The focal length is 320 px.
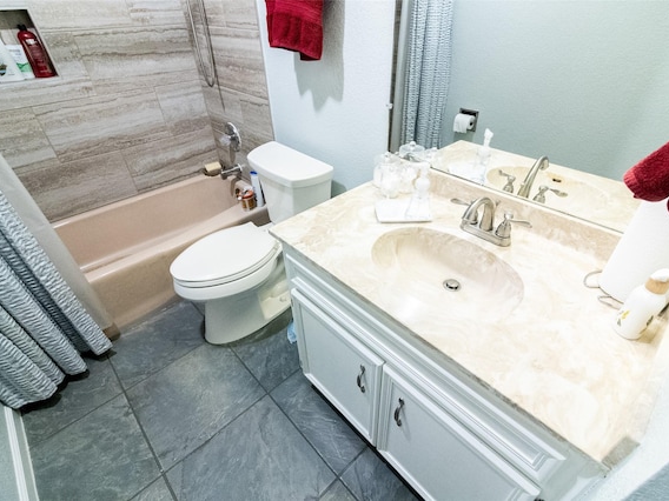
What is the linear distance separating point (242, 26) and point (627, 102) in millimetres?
1538

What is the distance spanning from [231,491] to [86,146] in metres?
1.91

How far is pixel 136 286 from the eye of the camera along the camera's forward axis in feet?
5.52

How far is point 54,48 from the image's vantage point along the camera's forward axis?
1.61 metres

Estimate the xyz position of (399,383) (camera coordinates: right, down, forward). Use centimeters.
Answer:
(17, 34, 80)

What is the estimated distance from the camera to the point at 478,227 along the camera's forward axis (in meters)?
0.92

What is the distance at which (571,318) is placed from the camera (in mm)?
665

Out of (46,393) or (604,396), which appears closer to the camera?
(604,396)

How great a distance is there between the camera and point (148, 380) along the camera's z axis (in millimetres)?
1461

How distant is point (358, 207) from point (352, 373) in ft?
1.74

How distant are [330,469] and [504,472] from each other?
0.71m

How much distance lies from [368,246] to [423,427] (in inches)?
19.2

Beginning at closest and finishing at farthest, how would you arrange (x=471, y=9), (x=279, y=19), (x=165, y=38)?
(x=471, y=9) → (x=279, y=19) → (x=165, y=38)

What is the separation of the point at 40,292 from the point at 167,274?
1.79ft

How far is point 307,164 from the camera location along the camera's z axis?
144cm

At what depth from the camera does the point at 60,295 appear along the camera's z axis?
51.6 inches

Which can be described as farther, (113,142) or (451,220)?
(113,142)

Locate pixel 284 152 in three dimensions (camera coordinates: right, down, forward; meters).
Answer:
(-0.24, -0.47, 1.55)

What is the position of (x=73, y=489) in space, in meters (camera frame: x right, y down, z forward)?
(-0.89, 0.82, 1.13)

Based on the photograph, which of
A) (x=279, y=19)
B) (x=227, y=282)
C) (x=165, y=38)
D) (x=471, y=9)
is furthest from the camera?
(x=165, y=38)

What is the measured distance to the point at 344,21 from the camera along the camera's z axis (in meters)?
1.10

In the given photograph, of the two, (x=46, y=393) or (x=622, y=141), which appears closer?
(x=622, y=141)

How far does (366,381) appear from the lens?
94cm
